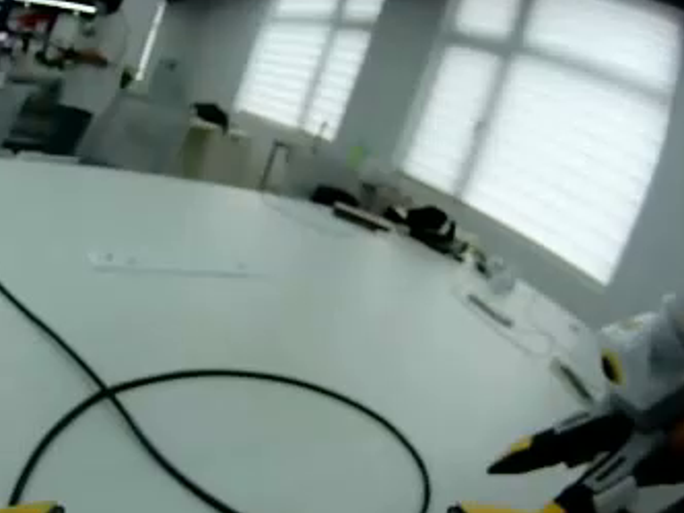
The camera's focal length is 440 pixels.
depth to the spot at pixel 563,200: 91.9 inches.
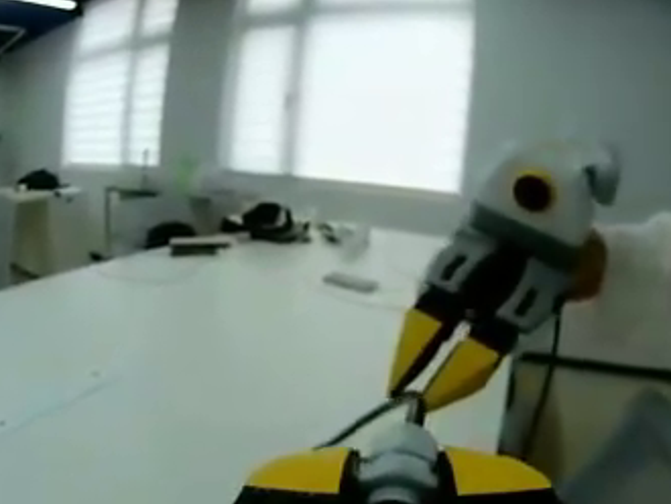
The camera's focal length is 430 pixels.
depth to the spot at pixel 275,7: 103.2 inches.
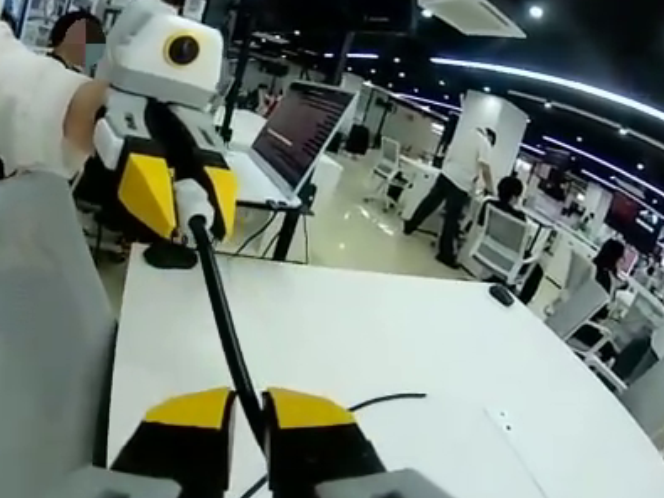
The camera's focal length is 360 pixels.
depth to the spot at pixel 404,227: 167.2 inches.
